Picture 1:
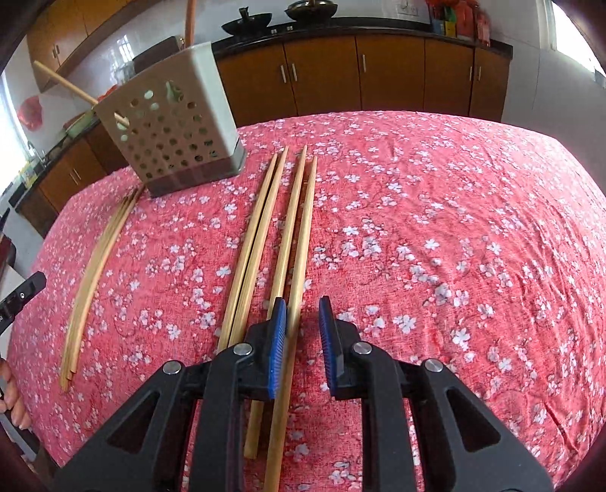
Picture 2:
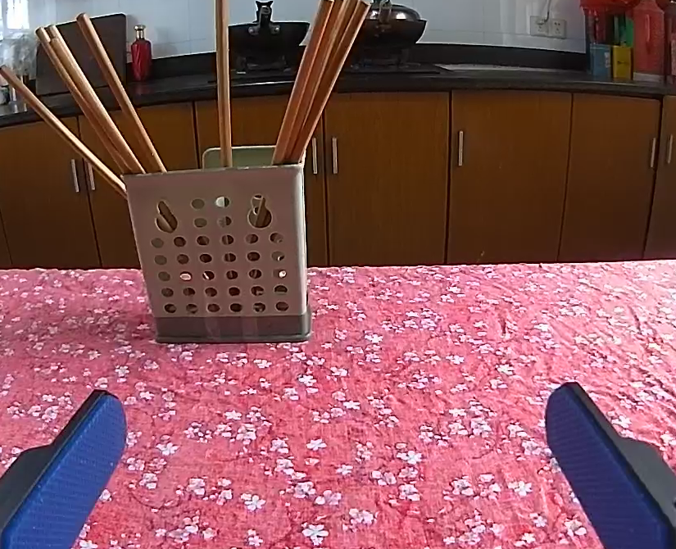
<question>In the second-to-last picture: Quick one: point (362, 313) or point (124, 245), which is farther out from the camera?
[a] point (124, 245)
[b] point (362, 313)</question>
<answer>a</answer>
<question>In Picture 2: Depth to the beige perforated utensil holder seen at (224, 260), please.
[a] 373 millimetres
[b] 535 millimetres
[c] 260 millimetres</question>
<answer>a</answer>
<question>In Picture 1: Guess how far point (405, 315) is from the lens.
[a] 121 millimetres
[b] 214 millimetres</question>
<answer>a</answer>
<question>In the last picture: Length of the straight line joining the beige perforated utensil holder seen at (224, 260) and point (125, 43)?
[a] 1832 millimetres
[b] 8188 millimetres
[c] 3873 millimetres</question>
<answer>a</answer>
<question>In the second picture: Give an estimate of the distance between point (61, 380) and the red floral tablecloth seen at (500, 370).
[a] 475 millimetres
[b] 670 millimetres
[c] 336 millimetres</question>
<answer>c</answer>
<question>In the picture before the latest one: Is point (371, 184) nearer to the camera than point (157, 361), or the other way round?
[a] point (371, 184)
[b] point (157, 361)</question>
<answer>b</answer>
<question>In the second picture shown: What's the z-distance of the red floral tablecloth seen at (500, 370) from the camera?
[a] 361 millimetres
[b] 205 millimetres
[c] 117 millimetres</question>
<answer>a</answer>
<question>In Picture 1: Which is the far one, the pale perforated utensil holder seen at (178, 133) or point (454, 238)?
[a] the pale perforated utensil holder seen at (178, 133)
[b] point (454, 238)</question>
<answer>a</answer>
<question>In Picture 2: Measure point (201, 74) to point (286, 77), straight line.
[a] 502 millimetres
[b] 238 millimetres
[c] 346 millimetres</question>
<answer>a</answer>
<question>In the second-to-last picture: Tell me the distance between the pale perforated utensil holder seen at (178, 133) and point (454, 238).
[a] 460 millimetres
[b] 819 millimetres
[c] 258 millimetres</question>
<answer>c</answer>
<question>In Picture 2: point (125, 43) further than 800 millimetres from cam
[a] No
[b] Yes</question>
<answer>b</answer>
